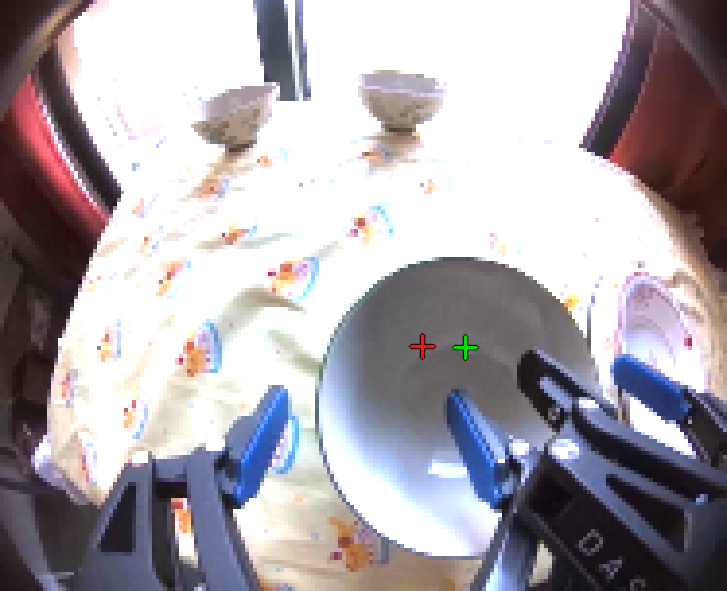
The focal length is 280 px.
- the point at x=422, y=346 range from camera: 5.0 in.
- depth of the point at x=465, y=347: 5.2 in.
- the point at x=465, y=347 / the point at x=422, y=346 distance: 0.9 in.
